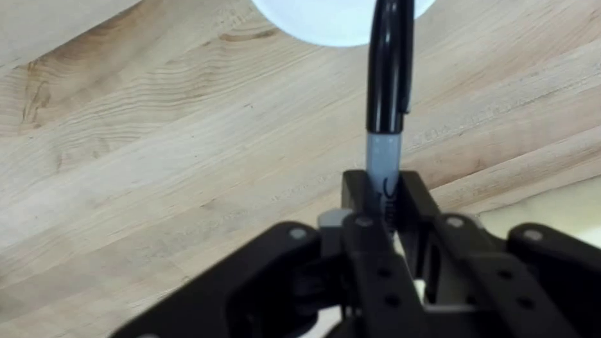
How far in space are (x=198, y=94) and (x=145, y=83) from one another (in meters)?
0.037

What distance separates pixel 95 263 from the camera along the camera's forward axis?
0.446 meters

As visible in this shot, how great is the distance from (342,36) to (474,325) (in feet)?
0.449

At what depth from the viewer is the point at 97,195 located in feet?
1.276

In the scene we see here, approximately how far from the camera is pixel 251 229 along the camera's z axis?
43.2 centimetres

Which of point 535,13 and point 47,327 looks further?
point 47,327

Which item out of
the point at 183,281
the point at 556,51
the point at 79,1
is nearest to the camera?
the point at 79,1

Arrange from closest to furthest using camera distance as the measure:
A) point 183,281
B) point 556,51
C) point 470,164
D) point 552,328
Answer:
point 552,328
point 556,51
point 470,164
point 183,281

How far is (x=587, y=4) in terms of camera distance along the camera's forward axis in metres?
0.313

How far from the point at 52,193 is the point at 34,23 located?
0.150 m

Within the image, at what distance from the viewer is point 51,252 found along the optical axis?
0.431m

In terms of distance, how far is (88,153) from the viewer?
36.0 cm

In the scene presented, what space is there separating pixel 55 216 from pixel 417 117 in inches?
12.26

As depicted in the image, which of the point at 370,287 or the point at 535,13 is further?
the point at 535,13

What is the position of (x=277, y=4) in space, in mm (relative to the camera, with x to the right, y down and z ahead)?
(-10, -69, 195)

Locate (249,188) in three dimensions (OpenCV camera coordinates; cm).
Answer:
(-4.3, 1.6, 39.8)

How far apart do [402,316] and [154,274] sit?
41.8 cm

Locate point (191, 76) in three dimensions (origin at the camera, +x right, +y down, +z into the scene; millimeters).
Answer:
(-76, -64, 324)

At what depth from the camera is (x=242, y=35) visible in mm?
307

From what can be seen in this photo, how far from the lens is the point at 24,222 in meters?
0.402

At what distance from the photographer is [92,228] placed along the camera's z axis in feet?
1.362

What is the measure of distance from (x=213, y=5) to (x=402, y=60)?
0.594 feet

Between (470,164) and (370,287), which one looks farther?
(470,164)
